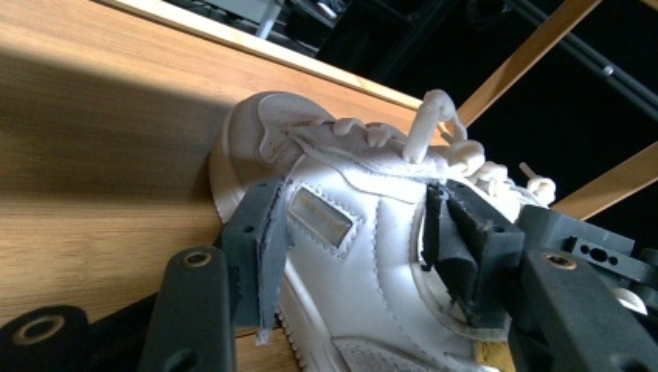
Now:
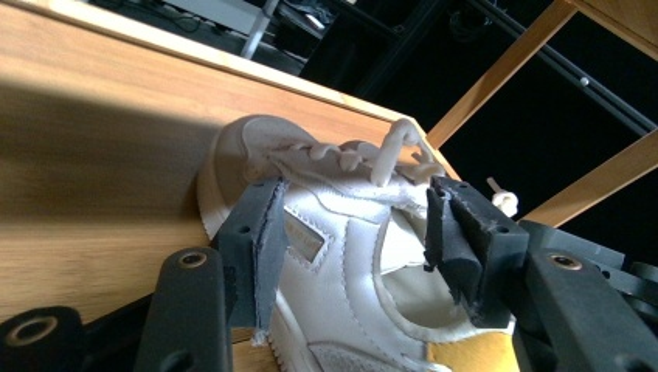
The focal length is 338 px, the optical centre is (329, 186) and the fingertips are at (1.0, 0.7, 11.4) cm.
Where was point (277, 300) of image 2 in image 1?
[297, 289]
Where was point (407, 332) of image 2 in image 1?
[452, 328]
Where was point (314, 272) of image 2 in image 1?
[340, 257]
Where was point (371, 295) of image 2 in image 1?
[409, 284]
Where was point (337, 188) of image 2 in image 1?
[365, 165]
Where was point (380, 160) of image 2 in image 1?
[415, 133]
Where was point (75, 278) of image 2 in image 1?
[77, 260]
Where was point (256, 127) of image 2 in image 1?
[273, 104]
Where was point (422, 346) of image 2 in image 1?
[470, 345]
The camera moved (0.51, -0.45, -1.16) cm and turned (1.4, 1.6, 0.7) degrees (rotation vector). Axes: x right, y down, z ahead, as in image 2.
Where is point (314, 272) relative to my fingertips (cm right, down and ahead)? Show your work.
Same point in image 1: (340, 257)
Lens distortion: small
Corrected for the turn = (340, 257) rotated by (-1.4, -1.6, -0.7) degrees = (332, 266)
Disparity in x = 332 − 314 = 18 px
Pixels from centre = 332 − 329 = 3 px
Depth = (focal length × move right − pixels from centre × move ahead) ÷ disparity = (338 × 0.51 − 3 × (-1.16)) ÷ 18 = (172.38 − (-3.48)) ÷ 18 = 175.86 ÷ 18 = 9.8 cm
Right of the camera = (x − centre x) × depth ÷ focal length = (314 − 329) × 9.8 ÷ 338 = -0.4 cm
Down from the camera = (y − centre y) × depth ÷ focal length = (272 − 186) × 9.8 ÷ 338 = 2.5 cm
From the fingertips = (right, down, depth) − fingertips = (-0.4, 2.5, 9.8) − (1.0, 0.7, 11.4) = (-1.4, 1.8, -1.6) cm
Is that point where the fingertips would close? maybe
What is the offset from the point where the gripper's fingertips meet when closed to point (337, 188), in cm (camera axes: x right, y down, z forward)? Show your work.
Same point in image 1: (365, 165)
Lens distortion: small
Corrected for the turn = (365, 165) rotated by (-1.4, -1.6, -0.7) degrees = (355, 173)
Disparity in x = 355 − 337 = 18 px
Pixels from centre = 355 − 329 = 26 px
Depth = (focal length × move right − pixels from centre × move ahead) ÷ disparity = (338 × 0.51 − 26 × (-1.16)) ÷ 18 = (172.38 − (-30.16)) ÷ 18 = 202.54 ÷ 18 = 11.3 cm
Right of the camera = (x − centre x) × depth ÷ focal length = (337 − 329) × 11.3 ÷ 338 = 0.3 cm
Down from the camera = (y − centre y) × depth ÷ focal length = (188 − 186) × 11.3 ÷ 338 = 0.1 cm
From the fingertips = (right, down, depth) − fingertips = (0.3, 0.1, 11.3) − (1.0, 0.7, 11.4) = (-0.7, -0.6, -0.1) cm
Is that point where the fingertips would close? yes
